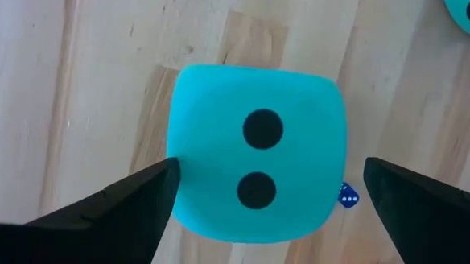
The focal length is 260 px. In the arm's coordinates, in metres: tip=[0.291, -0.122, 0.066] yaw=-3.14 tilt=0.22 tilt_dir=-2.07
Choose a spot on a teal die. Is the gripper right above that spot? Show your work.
Teal die: pixel (257, 163)
Spot straight below the gripper: (274, 166)
Error right in the picture ≈ -0.007 m
Error up in the picture ≈ 0.001 m
Picture right, in the arm's axes = (cos(yaw), sin(yaw)) = (cos(-3.14), sin(-3.14)) = (-1.000, -0.002)
Picture up, in the arm's axes = (-sin(yaw), cos(yaw)) = (0.002, -1.000)
Move = error right * picture right + error up * picture up = -0.007 * (-1.000, -0.002) + 0.001 * (0.002, -1.000) = (0.007, -0.001) m
Target = tip + move = (0.291, -0.122) + (0.007, -0.001) = (0.298, -0.123) m
Distance to move = sqrt(0.007^2 + (-0.001)^2) = 0.007 m
Lined up (within 0.02 m)? 0.007 < 0.02, so yes
